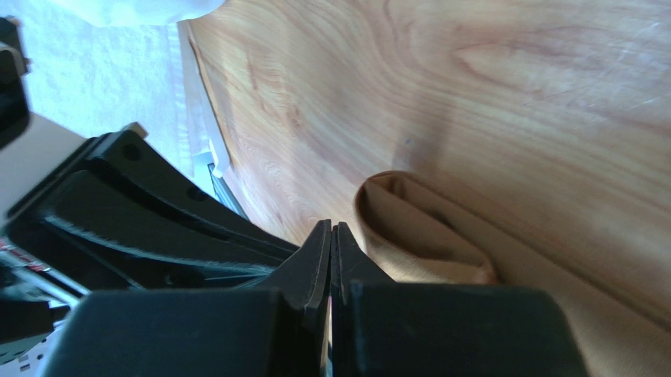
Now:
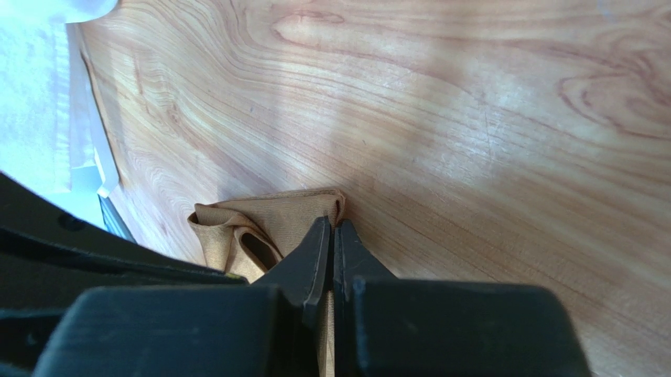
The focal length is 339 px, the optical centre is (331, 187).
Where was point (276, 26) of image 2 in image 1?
[461, 53]
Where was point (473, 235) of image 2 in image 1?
out of view
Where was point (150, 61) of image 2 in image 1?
[267, 59]
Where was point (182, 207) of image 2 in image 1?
[301, 207]
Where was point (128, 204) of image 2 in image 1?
[239, 184]
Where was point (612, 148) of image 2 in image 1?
out of view
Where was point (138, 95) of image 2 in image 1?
[251, 90]
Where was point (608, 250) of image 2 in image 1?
out of view
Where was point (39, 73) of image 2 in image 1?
[158, 66]
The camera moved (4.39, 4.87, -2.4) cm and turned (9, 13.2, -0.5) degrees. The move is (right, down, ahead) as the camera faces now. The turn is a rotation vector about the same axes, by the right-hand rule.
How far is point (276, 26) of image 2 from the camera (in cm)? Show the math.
Match in image 1: (461, 53)
Lens distortion: small
Corrected for the turn = (461, 53) rotated by (-9, -13.2, 0.5) degrees = (374, 118)
Disparity in x = 374 - 276 = 98 px
Pixels from centre = 374 - 331 = 43 px
Depth = (focal length * move right - pixels from centre * move ahead) / disparity = (339 * 4.39 - 43 * (-2.4)) / 98 = (1488.21 - (-103.2)) / 98 = 1591.41 / 98 = 16.2 cm
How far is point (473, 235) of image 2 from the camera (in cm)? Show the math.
Match in image 1: out of view, so can't triangulate
Estimated depth ≈ 11.1 cm
